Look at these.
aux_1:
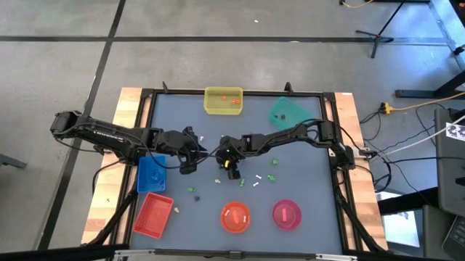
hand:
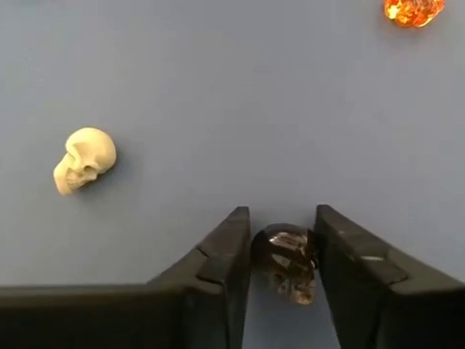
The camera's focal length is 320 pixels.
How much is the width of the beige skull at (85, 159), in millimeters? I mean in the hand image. 16 mm.
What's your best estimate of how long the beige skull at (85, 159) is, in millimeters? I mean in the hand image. 22 mm.
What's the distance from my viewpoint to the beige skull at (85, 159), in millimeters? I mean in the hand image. 105 mm.
